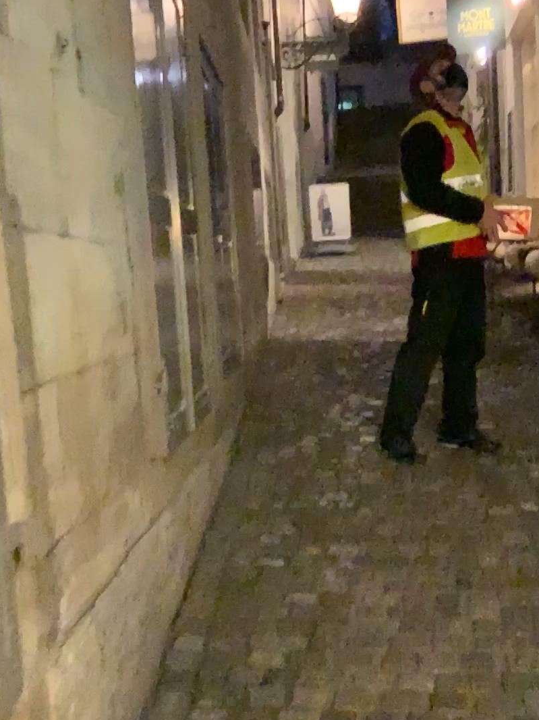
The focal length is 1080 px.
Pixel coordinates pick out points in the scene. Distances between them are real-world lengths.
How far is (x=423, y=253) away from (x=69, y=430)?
284 cm

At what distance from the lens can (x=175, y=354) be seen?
3.53 metres

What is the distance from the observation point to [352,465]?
461 centimetres

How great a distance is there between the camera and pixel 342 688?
260 centimetres

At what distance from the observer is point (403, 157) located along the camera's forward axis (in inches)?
184

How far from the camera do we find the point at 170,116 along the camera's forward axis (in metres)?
3.70

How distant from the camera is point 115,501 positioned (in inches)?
101

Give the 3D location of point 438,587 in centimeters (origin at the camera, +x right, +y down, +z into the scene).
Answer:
(51, 69, 323)

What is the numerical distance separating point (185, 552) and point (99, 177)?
1322mm

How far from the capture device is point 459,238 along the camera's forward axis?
15.3ft

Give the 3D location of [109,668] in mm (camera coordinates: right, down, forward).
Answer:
(-323, 623, 2162)

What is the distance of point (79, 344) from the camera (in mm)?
2303

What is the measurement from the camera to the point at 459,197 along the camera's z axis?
4.66m

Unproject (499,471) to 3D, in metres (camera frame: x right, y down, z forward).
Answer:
(0.95, 0.46, 4.40)
